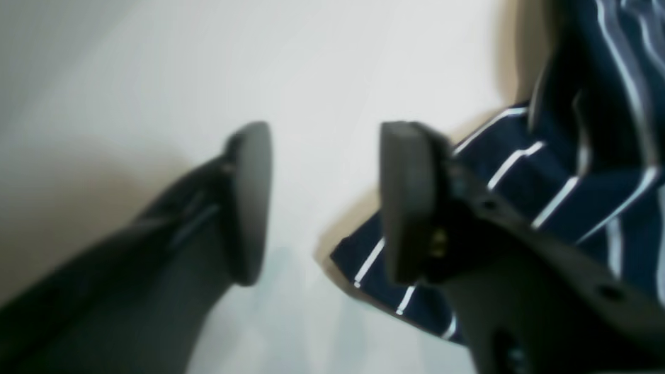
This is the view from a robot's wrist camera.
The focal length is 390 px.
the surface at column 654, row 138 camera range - 18.2 centimeters
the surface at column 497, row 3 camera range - 23.0 centimeters
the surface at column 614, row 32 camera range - 19.0 centimeters
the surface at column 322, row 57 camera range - 24.1 centimeters
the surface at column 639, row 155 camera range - 18.4 centimeters
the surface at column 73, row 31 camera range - 26.9 centimeters
